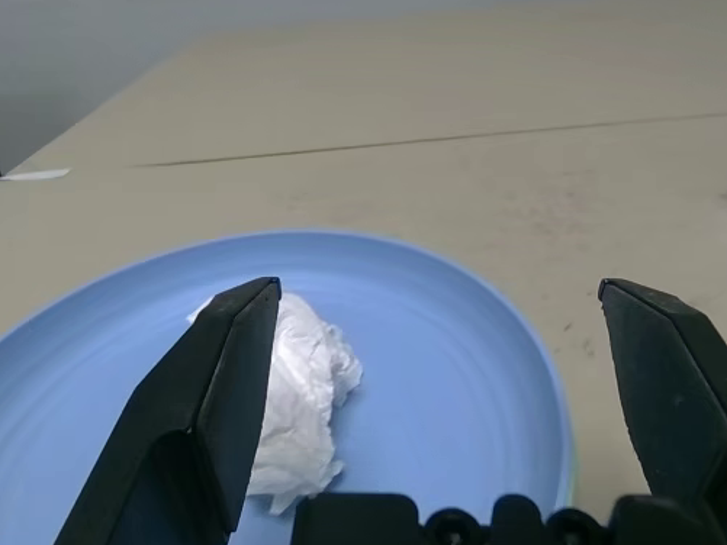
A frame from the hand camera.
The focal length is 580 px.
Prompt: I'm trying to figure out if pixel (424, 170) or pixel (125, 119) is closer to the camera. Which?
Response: pixel (424, 170)

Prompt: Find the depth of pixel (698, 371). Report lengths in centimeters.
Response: 8.3 centimeters

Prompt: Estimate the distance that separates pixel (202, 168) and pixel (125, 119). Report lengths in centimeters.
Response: 20.4 centimeters

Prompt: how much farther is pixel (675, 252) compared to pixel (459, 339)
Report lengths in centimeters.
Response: 6.5 centimeters

